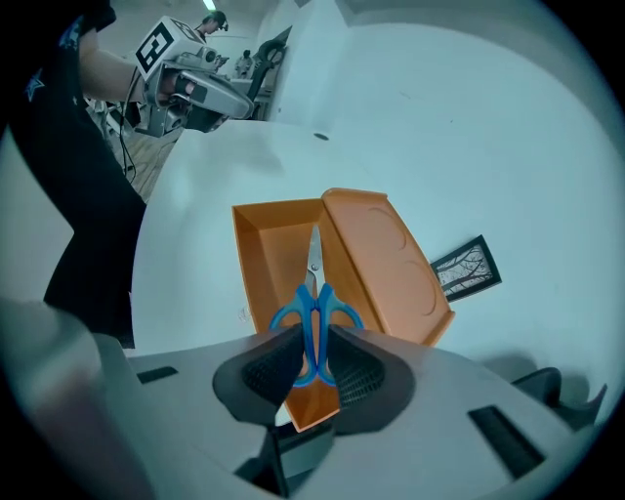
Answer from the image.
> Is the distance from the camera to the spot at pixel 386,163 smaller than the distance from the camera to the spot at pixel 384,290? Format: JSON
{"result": false}
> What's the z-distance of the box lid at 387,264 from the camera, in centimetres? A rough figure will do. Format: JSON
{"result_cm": 23}
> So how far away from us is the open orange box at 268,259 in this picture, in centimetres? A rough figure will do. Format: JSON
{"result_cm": 26}
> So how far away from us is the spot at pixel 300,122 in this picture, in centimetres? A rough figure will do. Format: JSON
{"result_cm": 94}
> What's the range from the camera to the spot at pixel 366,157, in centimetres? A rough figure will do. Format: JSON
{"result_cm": 60}
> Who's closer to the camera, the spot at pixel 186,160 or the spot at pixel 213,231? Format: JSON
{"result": "spot at pixel 213,231"}
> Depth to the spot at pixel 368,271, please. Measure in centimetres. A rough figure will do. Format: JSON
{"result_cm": 21}
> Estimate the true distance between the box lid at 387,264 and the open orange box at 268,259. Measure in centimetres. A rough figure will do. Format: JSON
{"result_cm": 21}
